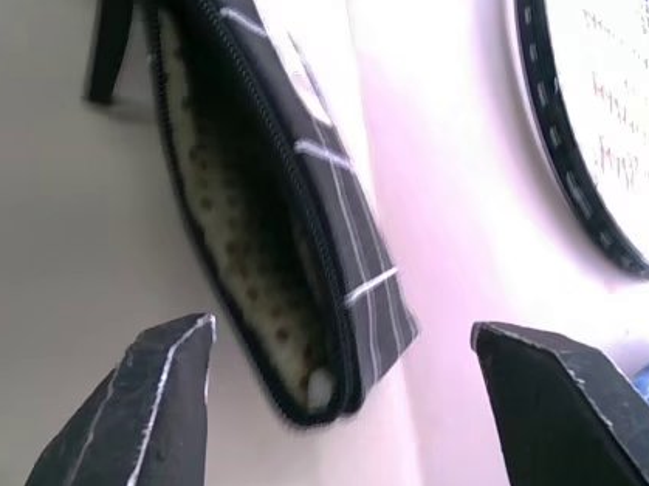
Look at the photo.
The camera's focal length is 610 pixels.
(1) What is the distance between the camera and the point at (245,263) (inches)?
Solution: The depth is 6.8 inches.
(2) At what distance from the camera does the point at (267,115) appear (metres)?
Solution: 0.158 metres.
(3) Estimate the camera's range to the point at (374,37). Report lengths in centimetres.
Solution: Estimated at 32.8 centimetres.
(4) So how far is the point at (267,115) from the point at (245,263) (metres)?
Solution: Best guess: 0.042 metres.
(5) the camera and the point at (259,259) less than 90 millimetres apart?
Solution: no
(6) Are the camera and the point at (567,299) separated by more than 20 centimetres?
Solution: yes
